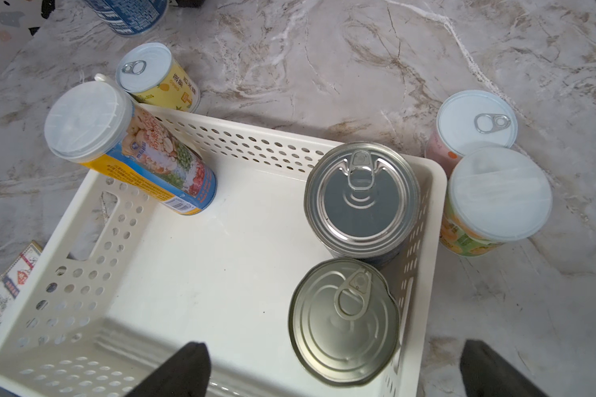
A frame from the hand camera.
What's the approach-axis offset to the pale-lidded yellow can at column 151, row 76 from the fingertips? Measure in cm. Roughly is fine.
approx. 30cm
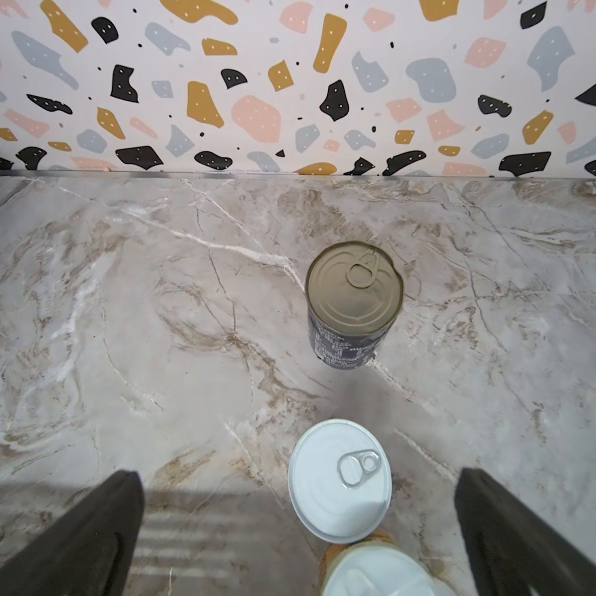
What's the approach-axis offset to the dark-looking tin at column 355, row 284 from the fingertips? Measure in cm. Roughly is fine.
approx. 17cm
